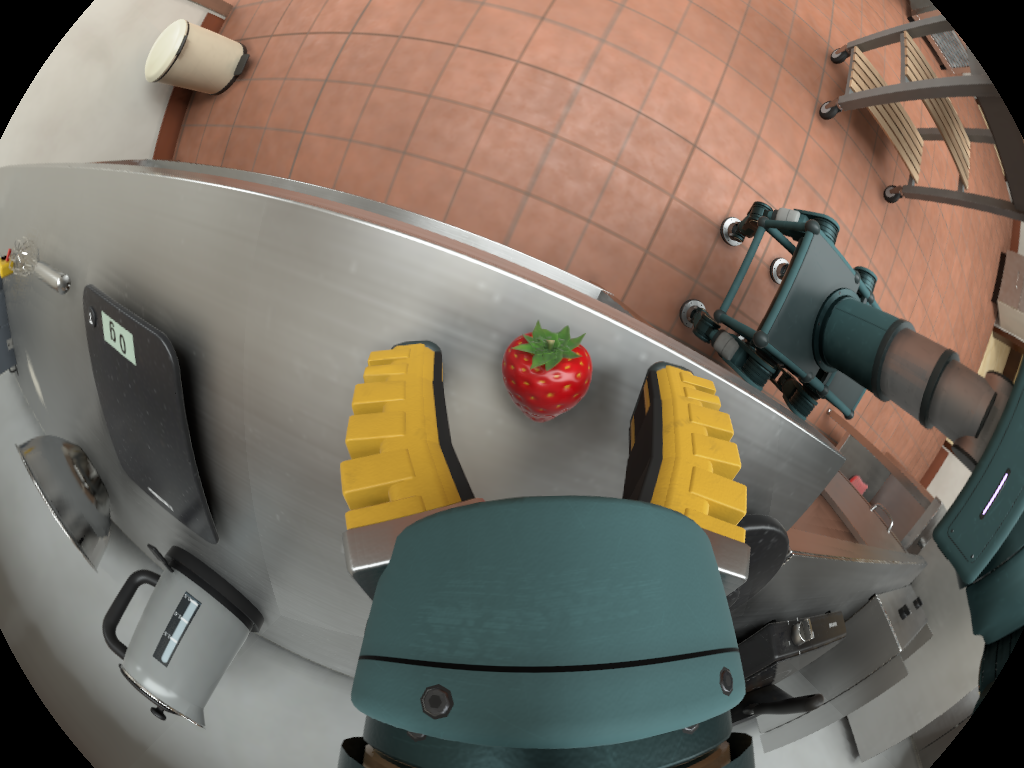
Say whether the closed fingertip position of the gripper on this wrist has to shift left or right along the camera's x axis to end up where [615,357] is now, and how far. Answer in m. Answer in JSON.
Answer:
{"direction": "right", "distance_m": 0.033}

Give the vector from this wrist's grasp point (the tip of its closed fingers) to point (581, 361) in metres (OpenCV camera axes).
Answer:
(0.013, -0.014, 0.001)

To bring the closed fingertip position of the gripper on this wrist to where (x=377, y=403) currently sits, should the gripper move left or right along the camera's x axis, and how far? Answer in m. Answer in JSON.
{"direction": "left", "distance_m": 0.046}

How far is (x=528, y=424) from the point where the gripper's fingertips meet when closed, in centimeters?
4.0

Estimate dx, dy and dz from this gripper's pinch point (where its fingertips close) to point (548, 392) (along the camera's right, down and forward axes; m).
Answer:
(0.001, -0.003, -0.002)

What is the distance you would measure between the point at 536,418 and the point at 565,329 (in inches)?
1.47

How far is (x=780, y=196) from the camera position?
0.80 m

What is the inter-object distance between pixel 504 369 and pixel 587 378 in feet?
0.10

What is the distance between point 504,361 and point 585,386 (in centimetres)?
3.1

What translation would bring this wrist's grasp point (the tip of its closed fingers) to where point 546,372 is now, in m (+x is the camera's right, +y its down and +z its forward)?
(0.001, -0.010, -0.003)

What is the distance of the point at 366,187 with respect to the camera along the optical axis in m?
0.87

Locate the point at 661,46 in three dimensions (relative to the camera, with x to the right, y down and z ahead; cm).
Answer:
(47.0, -106.2, 62.2)

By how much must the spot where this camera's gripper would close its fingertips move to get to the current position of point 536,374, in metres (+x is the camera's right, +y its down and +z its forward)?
(-0.003, -0.009, -0.003)

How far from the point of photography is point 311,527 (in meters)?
0.20

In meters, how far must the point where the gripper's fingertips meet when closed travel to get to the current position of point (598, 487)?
0.08

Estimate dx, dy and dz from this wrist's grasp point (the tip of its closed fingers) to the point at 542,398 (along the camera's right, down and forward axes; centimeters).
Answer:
(-0.1, -0.1, 0.0)

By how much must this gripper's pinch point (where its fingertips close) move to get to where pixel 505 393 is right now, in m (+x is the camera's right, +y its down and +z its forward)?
(-0.014, -0.002, 0.032)

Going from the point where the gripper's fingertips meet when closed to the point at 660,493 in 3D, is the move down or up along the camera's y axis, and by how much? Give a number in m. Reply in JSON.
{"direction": "down", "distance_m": 0.018}

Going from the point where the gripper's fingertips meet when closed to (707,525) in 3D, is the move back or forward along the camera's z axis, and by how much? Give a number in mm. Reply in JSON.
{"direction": "back", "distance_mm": 59}

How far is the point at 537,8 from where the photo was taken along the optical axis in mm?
591
